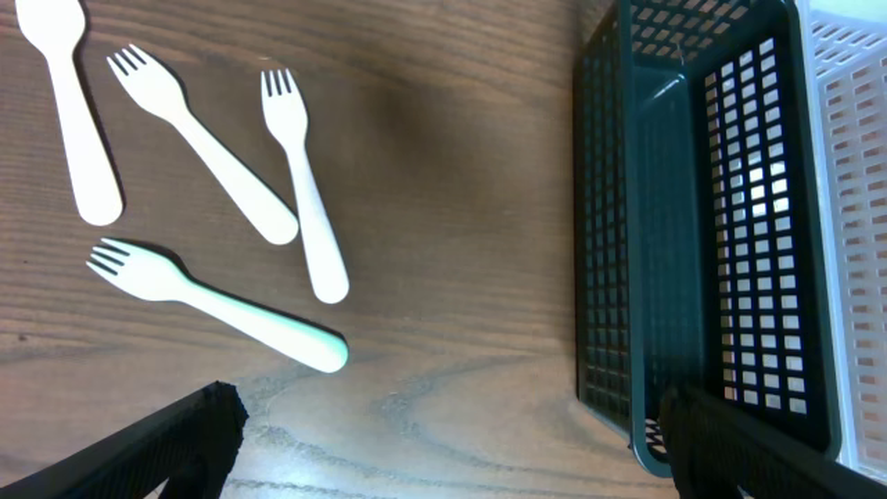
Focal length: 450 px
Lining the jaws up with the fork seen at <153, 85> requires a translation of 0.18 meters left and 0.04 meters up.
The side-to-side move that centers the gripper on the black basket seen at <703, 305> is 0.19 meters right.
Along the gripper's pointing direction, the fork seen at <153, 85> lies ahead of the fingertips by 0.22 meters.
Along where the gripper points, the separation between its tips and the black basket seen at <703, 305> is 0.21 meters.
